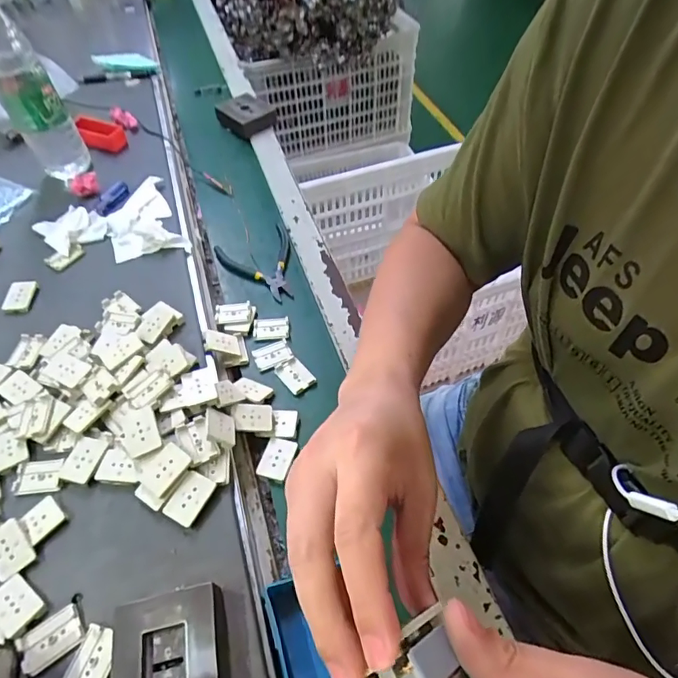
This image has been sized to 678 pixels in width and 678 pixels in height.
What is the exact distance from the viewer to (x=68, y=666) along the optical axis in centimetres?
31.7

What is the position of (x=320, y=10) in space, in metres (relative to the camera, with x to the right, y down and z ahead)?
(-0.054, -0.949, 1.401)

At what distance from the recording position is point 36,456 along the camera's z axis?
40.6 cm

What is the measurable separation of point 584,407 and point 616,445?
0.105 ft

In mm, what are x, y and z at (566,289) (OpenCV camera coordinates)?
(148, -32, 316)

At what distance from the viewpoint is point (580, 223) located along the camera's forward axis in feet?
0.96

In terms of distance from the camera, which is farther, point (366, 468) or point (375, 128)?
point (375, 128)

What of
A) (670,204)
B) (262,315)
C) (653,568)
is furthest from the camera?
(262,315)

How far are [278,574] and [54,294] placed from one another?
38.5 centimetres

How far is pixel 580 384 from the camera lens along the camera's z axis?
0.34 meters

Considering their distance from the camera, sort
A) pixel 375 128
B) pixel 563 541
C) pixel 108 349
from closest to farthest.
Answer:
1. pixel 563 541
2. pixel 108 349
3. pixel 375 128

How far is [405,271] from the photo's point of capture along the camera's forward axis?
1.255ft

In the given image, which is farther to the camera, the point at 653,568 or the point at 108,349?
the point at 108,349

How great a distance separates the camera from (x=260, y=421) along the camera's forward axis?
1.445 feet

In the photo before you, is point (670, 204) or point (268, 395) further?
point (268, 395)

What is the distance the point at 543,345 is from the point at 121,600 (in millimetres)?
357

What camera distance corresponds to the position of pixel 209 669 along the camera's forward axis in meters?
0.29

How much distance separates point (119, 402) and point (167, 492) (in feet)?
0.33

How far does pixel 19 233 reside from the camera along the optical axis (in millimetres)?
574

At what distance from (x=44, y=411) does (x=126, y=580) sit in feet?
0.55

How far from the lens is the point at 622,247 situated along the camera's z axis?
0.27 metres

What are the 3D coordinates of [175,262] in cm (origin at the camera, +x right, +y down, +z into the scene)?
(-19.0, -8.9, 56.2)
